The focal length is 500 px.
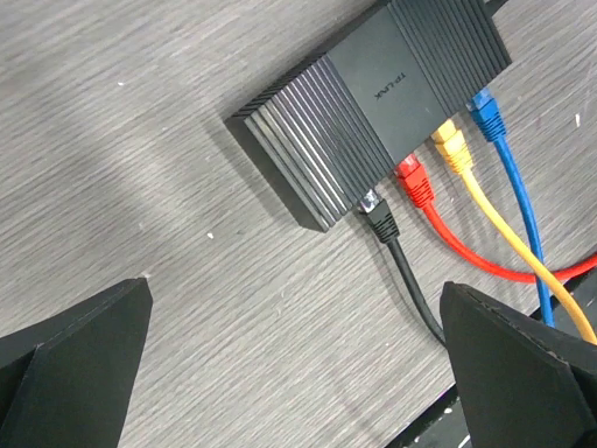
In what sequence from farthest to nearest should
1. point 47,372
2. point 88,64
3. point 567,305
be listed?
point 567,305
point 88,64
point 47,372

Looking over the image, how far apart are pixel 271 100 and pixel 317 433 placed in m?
0.186

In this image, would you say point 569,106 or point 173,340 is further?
point 569,106

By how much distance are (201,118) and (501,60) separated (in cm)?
15.9

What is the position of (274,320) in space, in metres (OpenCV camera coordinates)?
(-0.012, 0.050, 0.263)

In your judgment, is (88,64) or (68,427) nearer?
(68,427)

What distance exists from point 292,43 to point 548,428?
0.206m

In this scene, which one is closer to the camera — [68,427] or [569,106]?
[68,427]

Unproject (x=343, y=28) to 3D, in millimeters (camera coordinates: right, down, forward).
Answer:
(22, -95, 246)

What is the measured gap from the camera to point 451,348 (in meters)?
0.141

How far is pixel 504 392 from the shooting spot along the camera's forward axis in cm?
10.4

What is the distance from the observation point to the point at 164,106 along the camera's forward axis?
0.226m

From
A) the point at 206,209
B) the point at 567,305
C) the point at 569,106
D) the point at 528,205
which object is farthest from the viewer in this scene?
the point at 569,106

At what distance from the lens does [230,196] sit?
0.244 meters

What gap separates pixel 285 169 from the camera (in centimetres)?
22.5

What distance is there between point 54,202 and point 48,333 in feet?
0.425

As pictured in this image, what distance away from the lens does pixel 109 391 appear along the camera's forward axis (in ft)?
0.391

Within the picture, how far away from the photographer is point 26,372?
0.085 m

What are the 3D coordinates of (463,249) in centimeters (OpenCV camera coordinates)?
(9.6, 1.5, 29.1)

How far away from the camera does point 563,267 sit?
34.4 cm

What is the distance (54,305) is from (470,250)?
0.231m

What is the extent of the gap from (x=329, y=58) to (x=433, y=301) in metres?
0.158

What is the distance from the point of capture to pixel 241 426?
0.265m
